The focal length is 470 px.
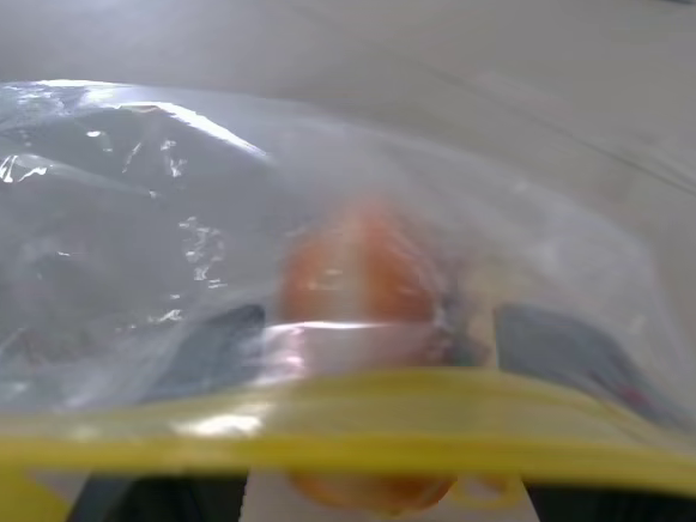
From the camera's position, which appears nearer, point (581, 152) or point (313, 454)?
point (313, 454)

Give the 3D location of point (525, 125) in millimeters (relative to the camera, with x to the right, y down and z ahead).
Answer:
(88, -68, 238)

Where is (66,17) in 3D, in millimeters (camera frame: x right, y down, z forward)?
(-215, -186, 355)

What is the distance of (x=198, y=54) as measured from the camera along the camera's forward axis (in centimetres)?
30.3

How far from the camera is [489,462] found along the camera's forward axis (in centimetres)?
9.5

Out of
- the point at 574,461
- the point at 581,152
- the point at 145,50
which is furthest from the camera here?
the point at 145,50

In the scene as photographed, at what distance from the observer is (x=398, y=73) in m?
0.28

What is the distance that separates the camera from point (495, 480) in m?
0.10

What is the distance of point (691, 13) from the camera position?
1.018 feet

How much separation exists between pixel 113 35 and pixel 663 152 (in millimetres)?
347

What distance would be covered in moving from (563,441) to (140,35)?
14.03 inches

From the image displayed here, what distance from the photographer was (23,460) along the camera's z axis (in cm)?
12.4

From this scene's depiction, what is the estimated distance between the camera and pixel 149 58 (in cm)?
30.2

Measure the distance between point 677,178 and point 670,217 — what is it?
0.03 metres

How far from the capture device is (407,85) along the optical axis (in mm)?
266

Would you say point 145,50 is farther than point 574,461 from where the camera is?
Yes

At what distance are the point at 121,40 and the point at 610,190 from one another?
0.32 m

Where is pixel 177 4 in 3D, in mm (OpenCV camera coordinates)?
(-132, -199, 364)

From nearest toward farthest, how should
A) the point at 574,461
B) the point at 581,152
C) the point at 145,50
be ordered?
the point at 574,461 < the point at 581,152 < the point at 145,50

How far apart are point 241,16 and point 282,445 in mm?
327

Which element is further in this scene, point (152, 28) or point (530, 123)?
point (152, 28)

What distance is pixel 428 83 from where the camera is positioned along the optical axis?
0.27m
